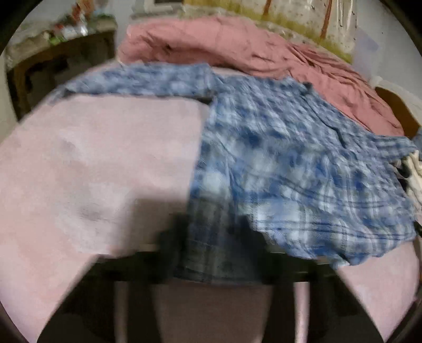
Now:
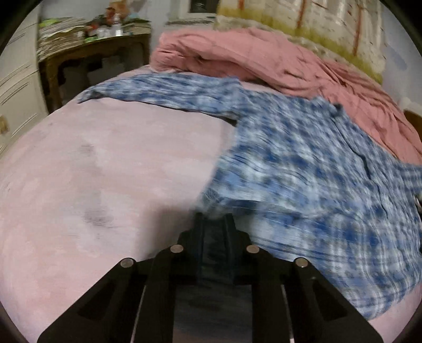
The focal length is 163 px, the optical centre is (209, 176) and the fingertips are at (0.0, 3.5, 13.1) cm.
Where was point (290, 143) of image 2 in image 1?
[265, 118]
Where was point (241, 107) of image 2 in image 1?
[215, 87]
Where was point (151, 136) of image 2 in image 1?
[129, 125]
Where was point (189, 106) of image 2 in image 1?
[164, 93]
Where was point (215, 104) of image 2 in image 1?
[188, 88]
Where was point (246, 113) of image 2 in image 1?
[221, 92]
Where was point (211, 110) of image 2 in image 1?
[186, 93]
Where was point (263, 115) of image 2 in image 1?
[237, 94]
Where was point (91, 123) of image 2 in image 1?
[67, 121]
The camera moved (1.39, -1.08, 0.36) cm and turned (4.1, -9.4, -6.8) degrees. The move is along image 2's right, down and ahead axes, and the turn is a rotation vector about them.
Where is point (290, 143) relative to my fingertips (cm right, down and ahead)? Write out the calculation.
Same point in image 1: (265, 118)
Lens distortion: too large to triangulate
Depth ≈ 22.2 cm
Right of the camera ≈ 12.3 cm
Down from the camera ≈ -5.1 cm
Offset = (right, down, depth) − fingertips = (12.3, -5.1, 22.2) − (0.0, 3.5, 13.1) = (12.3, -8.6, 9.1) cm
Between the fingers? no
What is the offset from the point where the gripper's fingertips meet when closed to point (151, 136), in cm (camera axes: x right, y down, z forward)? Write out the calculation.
Same point in image 1: (129, 125)
Lens distortion: too large to triangulate
Depth ≈ 20.6 cm
Right of the camera ≈ -7.9 cm
Down from the camera ≈ -5.4 cm
Offset = (right, down, depth) − fingertips = (-7.9, -5.4, 20.6) − (0.0, 3.5, 13.1) = (-7.9, -8.9, 7.5) cm
Between the fingers? no
